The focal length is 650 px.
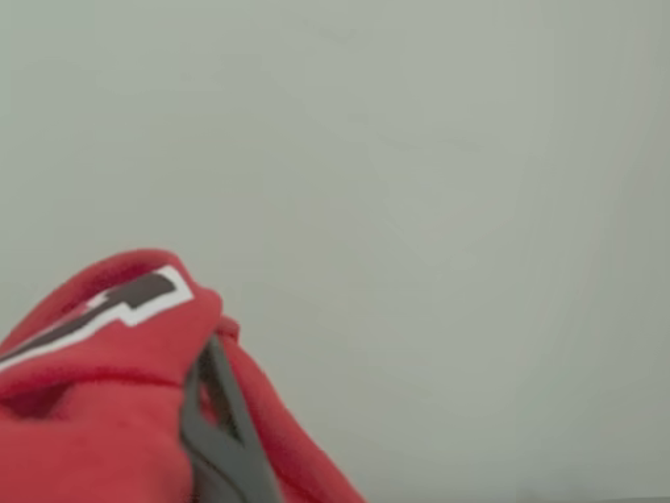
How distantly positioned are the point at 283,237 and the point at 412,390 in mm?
274

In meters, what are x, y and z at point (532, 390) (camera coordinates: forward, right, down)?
(0.942, 0.260, 0.191)

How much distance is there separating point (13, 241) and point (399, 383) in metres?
0.50

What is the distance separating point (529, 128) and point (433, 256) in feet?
0.64

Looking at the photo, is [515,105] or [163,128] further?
[515,105]

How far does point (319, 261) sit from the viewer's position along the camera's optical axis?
2.469 feet

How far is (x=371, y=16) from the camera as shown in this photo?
0.74 metres

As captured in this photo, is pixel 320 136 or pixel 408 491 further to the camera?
pixel 408 491

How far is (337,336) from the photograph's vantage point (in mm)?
780

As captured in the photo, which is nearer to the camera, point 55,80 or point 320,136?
point 55,80

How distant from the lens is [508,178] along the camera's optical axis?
86.1 centimetres

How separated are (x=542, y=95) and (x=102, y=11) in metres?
0.54

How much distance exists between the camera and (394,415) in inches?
32.98

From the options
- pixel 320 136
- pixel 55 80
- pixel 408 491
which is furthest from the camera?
pixel 408 491

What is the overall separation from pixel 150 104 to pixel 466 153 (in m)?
0.39

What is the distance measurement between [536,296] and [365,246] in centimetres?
26.9

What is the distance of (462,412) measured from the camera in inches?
35.00

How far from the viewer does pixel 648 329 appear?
1.03 m

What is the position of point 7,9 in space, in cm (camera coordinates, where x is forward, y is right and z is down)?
(55.2, -29.8, -22.6)

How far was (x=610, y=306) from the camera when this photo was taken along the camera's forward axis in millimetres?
984

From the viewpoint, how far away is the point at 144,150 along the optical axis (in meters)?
0.64

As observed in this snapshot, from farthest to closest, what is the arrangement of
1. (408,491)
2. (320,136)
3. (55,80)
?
(408,491), (320,136), (55,80)

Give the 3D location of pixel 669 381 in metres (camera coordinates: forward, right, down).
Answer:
(1.073, 0.487, 0.197)
